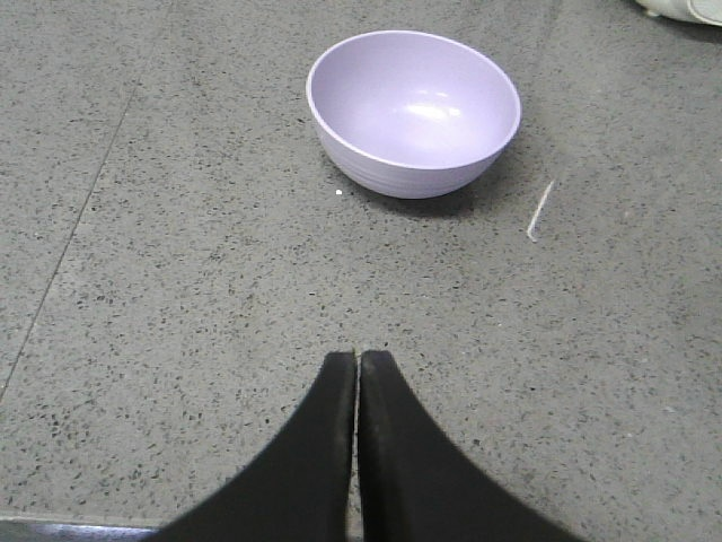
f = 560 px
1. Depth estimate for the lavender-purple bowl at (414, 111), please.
40.6 cm
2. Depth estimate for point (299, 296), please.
32.4 cm
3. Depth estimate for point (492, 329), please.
32.2 cm
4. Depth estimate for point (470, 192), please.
38.5 cm
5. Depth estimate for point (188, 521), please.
6.1 cm
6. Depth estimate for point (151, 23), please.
47.5 cm
